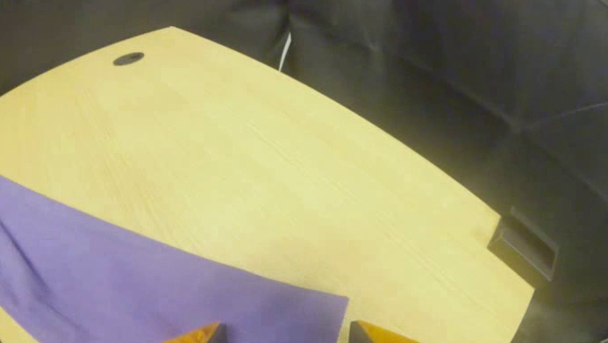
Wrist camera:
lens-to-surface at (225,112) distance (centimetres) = 30.3
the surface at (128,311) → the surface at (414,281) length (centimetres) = 20.1
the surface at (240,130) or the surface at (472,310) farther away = surface at (240,130)
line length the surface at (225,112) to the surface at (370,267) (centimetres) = 23.1
